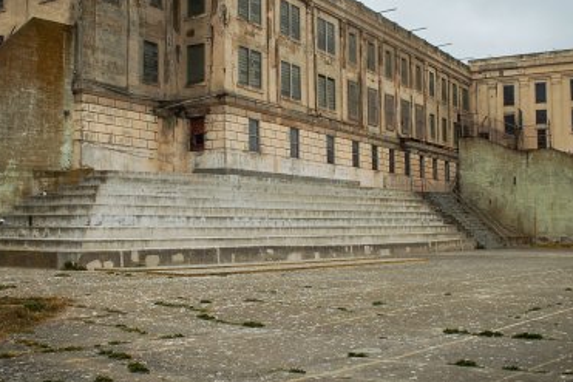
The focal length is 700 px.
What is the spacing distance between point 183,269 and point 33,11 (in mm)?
17483

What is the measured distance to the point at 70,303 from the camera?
10009 mm

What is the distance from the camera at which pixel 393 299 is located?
1112cm

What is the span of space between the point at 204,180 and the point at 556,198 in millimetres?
16874

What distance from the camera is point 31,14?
2894 cm

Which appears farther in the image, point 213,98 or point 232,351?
point 213,98

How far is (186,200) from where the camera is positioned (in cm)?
2204

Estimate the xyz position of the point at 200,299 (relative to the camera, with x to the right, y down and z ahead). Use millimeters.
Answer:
(-1326, 1660, 10762)

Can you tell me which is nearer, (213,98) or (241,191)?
(241,191)

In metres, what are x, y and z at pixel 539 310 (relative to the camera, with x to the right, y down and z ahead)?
(3.53, 1.66, 9.70)

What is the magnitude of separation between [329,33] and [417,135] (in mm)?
12648

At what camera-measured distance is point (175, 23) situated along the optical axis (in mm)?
32822

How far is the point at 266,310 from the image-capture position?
32.3 feet

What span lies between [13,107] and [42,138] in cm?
147

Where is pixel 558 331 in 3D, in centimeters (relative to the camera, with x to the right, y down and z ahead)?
(306, 158, 783)

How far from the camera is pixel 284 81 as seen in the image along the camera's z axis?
36.1 metres

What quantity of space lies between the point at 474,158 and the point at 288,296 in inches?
1029

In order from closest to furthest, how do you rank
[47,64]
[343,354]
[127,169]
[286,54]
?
[343,354], [47,64], [127,169], [286,54]

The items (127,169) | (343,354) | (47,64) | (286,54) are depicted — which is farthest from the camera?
(286,54)

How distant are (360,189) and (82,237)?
18761 mm

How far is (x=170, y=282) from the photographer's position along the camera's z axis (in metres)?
13.2

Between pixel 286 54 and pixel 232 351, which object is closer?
pixel 232 351

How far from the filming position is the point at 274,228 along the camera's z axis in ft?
74.2
